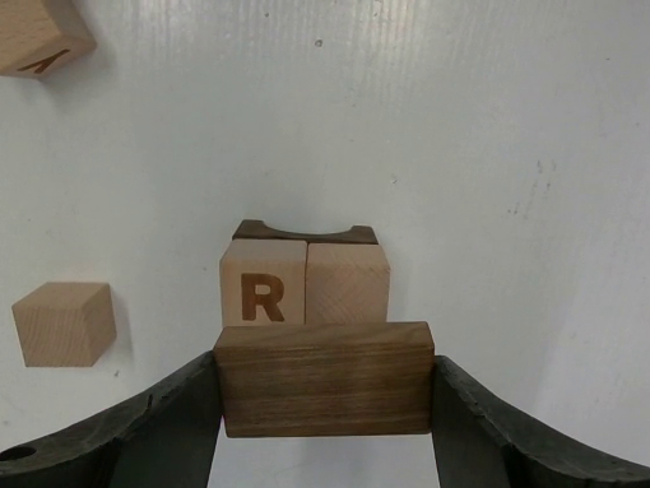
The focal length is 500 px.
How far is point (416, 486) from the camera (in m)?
0.290
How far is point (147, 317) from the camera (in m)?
0.243
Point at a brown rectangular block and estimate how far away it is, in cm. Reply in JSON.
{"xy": [301, 381], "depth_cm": 13.8}
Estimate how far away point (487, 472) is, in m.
0.086
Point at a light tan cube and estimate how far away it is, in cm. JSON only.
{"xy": [29, 38], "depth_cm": 17.1}
